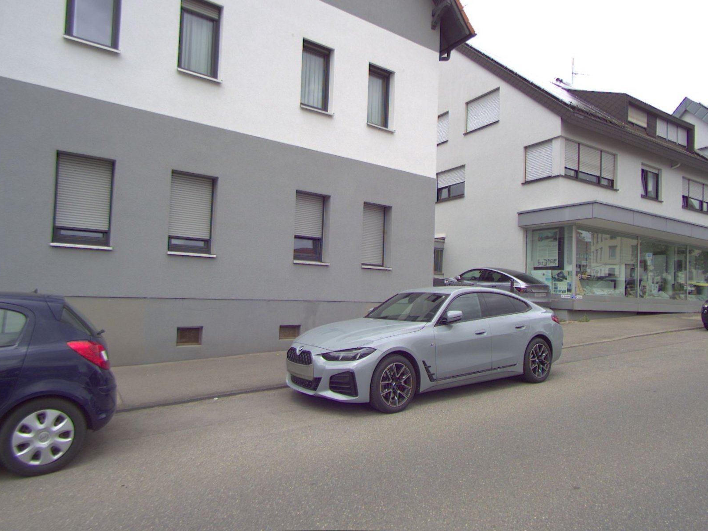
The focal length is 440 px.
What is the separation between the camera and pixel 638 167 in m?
20.2

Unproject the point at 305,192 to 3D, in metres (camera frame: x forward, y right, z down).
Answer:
(9.73, -1.09, -1.58)

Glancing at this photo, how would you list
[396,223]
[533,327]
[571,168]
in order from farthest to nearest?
[571,168], [396,223], [533,327]

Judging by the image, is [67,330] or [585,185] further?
[585,185]

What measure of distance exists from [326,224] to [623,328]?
9.20 m

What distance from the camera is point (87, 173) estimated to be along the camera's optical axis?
7.26m

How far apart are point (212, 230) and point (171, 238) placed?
779 mm

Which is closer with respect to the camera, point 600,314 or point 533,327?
point 533,327

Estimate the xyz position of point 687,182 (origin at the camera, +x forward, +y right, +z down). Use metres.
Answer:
(21.66, 15.90, -3.79)

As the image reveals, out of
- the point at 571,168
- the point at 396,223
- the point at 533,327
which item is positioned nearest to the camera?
the point at 533,327

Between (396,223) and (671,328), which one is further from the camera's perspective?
(671,328)

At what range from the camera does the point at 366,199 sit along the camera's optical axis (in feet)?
34.4

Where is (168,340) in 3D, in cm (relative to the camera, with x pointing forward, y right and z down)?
(772, -337, 130)

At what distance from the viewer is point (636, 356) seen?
8621 millimetres

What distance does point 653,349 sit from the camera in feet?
30.7

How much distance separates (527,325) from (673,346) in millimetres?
5240

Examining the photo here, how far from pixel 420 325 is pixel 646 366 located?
15.3 ft

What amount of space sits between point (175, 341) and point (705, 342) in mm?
11597

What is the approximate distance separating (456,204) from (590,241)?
222 inches

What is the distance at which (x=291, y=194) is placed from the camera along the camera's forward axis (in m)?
9.19

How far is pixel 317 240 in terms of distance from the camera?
9.90m

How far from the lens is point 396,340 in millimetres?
5323

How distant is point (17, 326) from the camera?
342cm
